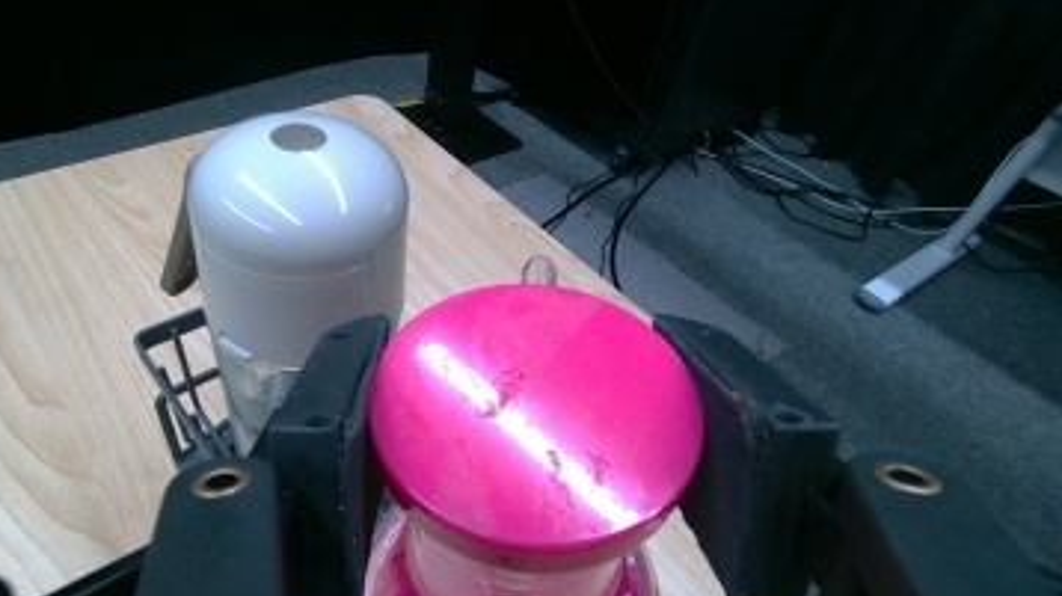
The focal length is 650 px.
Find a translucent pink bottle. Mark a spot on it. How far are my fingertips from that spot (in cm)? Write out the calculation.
Where the fingertips would meet: pixel (509, 357), depth ~ 11.2 cm
Translucent pink bottle: pixel (541, 422), depth ~ 7.1 cm
Forward = object depth - fingertip depth = 7.1 - 11.2 = -4.1 cm
Right of the fingertips ~ 0.0 cm
Down from the fingertips ~ 0.5 cm
Distance = sqrt(forward**2 + right**2 + down**2) = sqrt((-4.1)**2 + 0.0**2 + 0.5**2) = 4.1 cm
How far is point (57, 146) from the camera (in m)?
1.439
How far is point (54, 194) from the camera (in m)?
0.462
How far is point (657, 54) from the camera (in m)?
1.492
